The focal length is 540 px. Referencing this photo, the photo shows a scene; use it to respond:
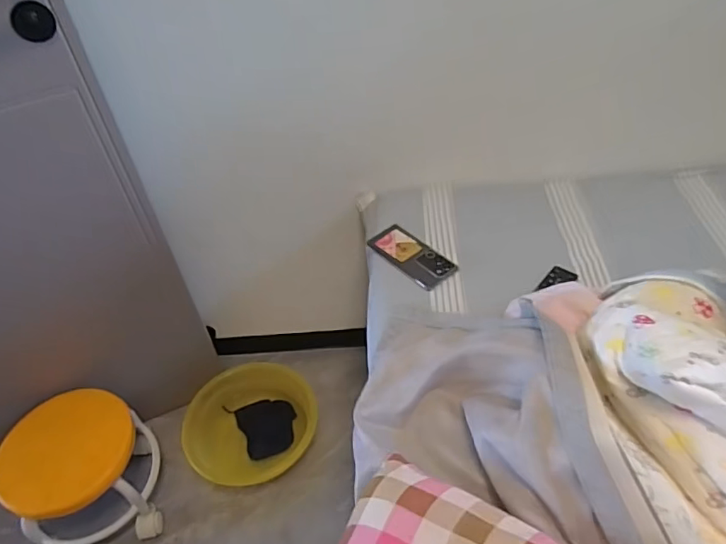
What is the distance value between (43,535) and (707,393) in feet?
3.730

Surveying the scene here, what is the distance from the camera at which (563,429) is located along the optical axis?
564mm

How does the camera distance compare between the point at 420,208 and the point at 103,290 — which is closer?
the point at 420,208

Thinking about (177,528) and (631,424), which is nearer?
(631,424)

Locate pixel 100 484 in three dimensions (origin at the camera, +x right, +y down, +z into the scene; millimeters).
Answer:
(-491, 398, 981)

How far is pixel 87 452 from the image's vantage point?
3.275 ft

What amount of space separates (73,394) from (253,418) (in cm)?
38.3

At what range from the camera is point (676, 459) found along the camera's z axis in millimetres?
538

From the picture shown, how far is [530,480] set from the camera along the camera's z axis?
1.869 feet

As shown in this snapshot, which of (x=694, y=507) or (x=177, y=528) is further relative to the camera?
(x=177, y=528)

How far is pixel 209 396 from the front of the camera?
3.995 ft

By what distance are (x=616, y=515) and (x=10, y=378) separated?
127.3 cm

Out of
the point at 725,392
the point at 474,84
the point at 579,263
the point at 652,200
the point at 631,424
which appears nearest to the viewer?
the point at 725,392

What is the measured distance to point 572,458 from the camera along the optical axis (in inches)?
21.58

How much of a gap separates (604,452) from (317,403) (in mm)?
792

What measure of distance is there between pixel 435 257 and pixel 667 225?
558mm

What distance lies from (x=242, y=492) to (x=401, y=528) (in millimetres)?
723

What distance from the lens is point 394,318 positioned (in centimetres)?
86.0

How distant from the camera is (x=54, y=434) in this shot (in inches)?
39.69

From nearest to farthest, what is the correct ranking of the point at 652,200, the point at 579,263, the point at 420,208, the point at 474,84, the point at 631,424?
1. the point at 631,424
2. the point at 579,263
3. the point at 420,208
4. the point at 652,200
5. the point at 474,84

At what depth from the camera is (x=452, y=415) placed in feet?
2.300

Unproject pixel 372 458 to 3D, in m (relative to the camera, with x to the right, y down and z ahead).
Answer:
(0.012, 0.237, 0.678)

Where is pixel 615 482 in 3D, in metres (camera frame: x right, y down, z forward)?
(0.245, 0.206, 0.527)
